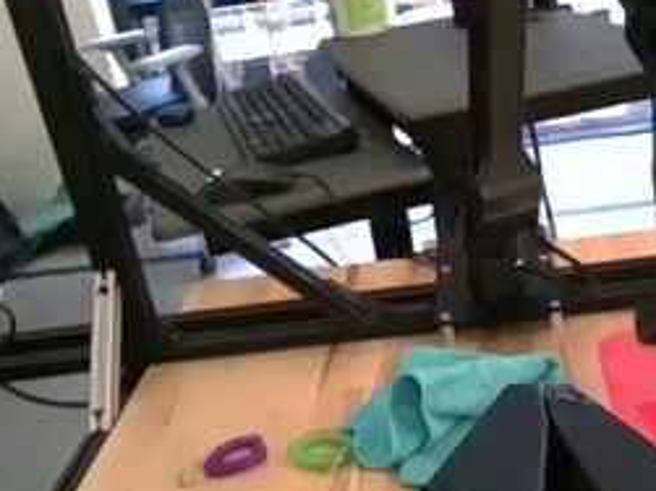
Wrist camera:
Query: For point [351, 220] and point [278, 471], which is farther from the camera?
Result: point [351, 220]
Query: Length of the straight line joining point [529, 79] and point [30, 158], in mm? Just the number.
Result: 2838
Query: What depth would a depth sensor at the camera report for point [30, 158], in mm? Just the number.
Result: 3608
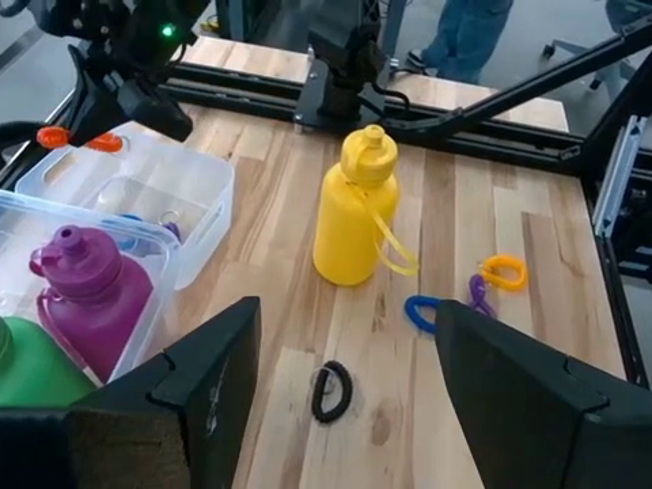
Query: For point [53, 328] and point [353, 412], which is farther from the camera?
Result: point [353, 412]
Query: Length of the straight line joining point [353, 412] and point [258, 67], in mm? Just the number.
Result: 567
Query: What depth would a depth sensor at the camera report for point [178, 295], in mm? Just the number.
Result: 470
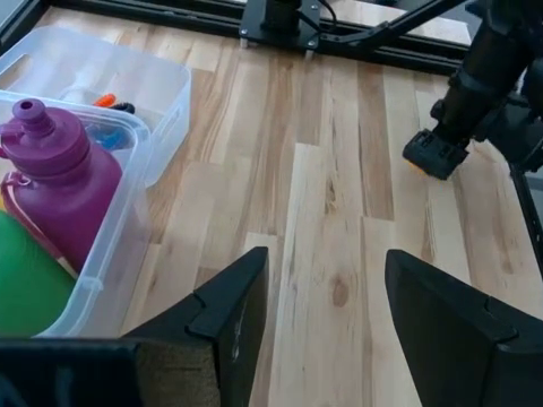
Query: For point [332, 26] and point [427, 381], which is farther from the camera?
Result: point [332, 26]
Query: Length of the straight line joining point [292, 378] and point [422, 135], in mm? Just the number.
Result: 289
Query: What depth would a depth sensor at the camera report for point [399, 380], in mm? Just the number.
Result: 348
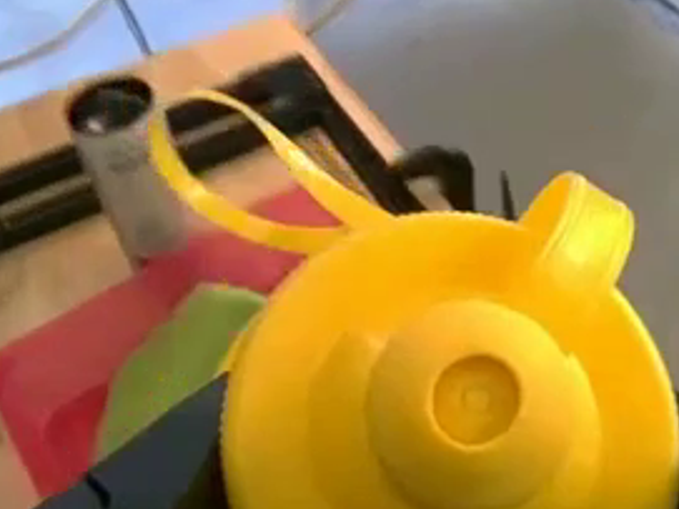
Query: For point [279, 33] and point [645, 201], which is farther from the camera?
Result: point [645, 201]
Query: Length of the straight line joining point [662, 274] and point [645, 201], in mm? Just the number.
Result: 203
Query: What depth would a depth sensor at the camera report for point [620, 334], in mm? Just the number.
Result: 79
